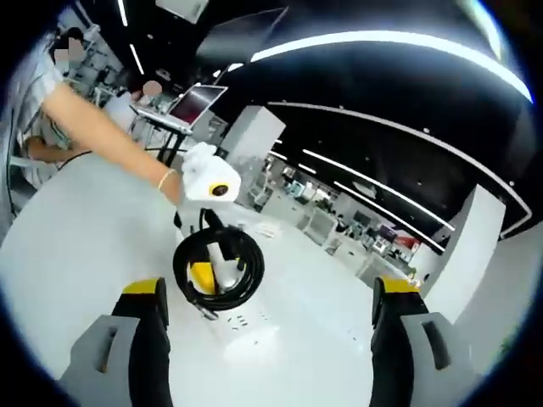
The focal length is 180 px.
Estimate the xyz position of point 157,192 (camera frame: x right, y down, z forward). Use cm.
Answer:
(-31.5, -2.6, 43.0)

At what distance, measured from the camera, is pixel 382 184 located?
4012 millimetres

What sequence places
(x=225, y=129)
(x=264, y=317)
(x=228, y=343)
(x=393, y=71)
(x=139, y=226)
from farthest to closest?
(x=225, y=129) → (x=393, y=71) → (x=139, y=226) → (x=264, y=317) → (x=228, y=343)

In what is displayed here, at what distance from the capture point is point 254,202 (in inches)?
139.47

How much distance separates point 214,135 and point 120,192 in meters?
5.616

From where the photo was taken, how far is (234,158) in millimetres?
4397

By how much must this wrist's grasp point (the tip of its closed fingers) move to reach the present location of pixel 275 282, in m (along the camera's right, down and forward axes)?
(0.000, 0.126, 0.248)

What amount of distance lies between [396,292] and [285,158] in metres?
5.788

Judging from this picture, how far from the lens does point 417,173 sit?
268.6 centimetres

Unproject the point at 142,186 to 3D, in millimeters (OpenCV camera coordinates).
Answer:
(-348, -42, 396)

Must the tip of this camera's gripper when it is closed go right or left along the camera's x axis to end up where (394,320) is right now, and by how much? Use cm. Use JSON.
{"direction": "right", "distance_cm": 4.5}

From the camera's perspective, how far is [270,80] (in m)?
3.357

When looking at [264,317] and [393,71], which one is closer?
[264,317]

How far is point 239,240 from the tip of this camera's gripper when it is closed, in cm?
6.5

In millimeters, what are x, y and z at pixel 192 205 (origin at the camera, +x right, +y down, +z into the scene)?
(-110, 5, 237)

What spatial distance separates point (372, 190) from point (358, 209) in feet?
2.312

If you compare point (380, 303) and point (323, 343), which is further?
point (323, 343)

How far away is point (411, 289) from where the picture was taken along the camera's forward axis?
7.0 cm

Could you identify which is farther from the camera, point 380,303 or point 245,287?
point 245,287

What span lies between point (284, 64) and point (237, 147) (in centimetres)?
238.5

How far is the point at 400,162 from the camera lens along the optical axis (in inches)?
113.96

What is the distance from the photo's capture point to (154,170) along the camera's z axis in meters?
0.264

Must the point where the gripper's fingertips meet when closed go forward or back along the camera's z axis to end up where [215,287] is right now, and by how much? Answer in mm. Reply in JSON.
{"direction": "forward", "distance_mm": 54}

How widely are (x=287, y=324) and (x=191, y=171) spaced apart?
29.2 cm

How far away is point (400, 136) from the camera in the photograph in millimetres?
2345

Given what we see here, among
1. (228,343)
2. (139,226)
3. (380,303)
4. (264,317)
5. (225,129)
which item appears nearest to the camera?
(380,303)

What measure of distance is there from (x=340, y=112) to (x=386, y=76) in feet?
4.693
